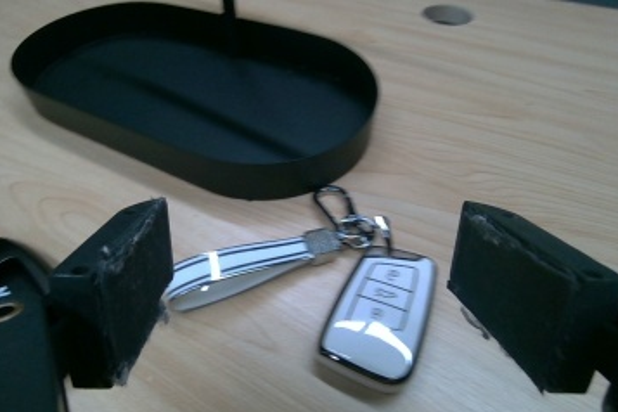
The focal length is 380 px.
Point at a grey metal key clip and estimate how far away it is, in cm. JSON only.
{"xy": [215, 274], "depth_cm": 17.2}
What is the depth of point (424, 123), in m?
0.269
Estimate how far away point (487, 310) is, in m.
0.084
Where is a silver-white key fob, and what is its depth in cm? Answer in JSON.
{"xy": [376, 324], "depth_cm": 15.7}
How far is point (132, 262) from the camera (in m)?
0.074
